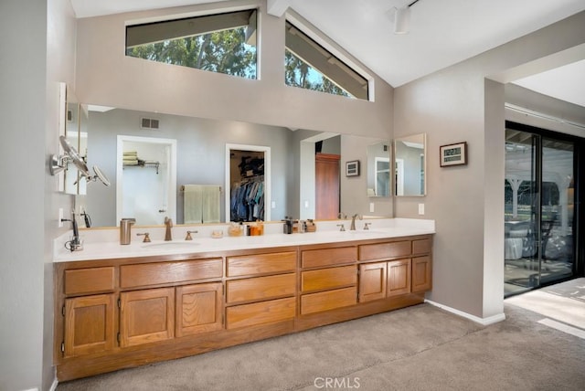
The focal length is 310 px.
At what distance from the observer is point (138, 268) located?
6.82 feet

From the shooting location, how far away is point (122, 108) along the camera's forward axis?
2525 millimetres

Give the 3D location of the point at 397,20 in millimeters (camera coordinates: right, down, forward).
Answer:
(898, -1502, 2654)

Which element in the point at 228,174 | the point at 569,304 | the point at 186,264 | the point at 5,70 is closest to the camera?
the point at 5,70

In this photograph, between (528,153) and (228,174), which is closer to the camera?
(228,174)

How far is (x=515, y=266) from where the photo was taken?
3904 mm

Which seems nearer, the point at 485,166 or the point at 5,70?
the point at 5,70

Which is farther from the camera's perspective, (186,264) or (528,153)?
(528,153)

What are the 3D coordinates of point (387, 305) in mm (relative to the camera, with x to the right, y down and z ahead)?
(995, 1158, 3254)

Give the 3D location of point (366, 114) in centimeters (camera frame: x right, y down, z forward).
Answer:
(89, -98, 375)

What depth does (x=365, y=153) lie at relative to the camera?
12.4 ft

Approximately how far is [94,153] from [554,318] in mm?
4524

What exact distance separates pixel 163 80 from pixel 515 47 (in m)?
3.08

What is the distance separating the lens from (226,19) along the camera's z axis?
301cm

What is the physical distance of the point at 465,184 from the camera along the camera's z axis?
3113 mm

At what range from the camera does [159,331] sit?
84.4 inches

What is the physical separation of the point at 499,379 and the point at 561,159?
12.8 feet

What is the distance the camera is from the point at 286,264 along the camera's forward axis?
260 centimetres

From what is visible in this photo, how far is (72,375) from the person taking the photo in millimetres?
2010

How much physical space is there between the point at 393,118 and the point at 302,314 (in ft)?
8.78

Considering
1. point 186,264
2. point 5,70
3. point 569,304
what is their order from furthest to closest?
point 569,304
point 186,264
point 5,70

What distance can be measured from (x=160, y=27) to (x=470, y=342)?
3.80 m

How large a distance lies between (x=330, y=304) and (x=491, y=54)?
2769mm
